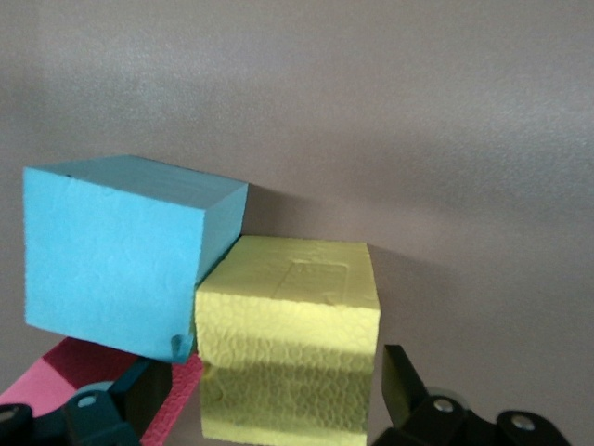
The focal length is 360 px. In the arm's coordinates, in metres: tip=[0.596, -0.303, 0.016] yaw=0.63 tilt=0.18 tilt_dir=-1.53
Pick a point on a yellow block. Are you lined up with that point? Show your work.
Yellow block: at (288, 316)
Going straight down, the gripper lands at: (277, 363)
Error right in the picture ≈ 0.012 m
Error up in the picture ≈ 0.046 m
Picture right, in the arm's axes = (cos(yaw), sin(yaw)) = (cos(0.63), sin(0.63)) = (0.808, 0.589)
Picture up, in the arm's axes = (-sin(yaw), cos(yaw)) = (-0.589, 0.808)
Move = error right × picture right + error up × picture up = 0.012 × (0.808, 0.589) + 0.046 × (-0.589, 0.808) = (-0.017, 0.044) m
New position = tip + move = (0.596, -0.303) + (-0.017, 0.044) = (0.579, -0.259) m
Distance to move = √((-0.017)² + 0.044²) = 0.047 m
Lined up (within 0.02 m)? 0.047 ≥ 0.02, so no
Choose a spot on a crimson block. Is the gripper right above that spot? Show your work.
Crimson block: at (70, 367)
Going straight down, the gripper lands at: (277, 363)
Error right in the picture ≈ -0.075 m
Error up in the picture ≈ 0.016 m
Picture right, in the arm's axes = (cos(yaw), sin(yaw)) = (cos(0.63), sin(0.63)) = (0.808, 0.589)
Picture up, in the arm's axes = (-sin(yaw), cos(yaw)) = (-0.589, 0.808)
Move = error right × picture right + error up × picture up = -0.075 × (0.808, 0.589) + 0.016 × (-0.589, 0.808) = (-0.070, -0.031) m
New position = tip + move = (0.596, -0.303) + (-0.070, -0.031) = (0.526, -0.334) m
Distance to move = √((-0.070)² + (-0.031)²) = 0.077 m
Lined up (within 0.02 m)? 0.077 ≥ 0.02, so no
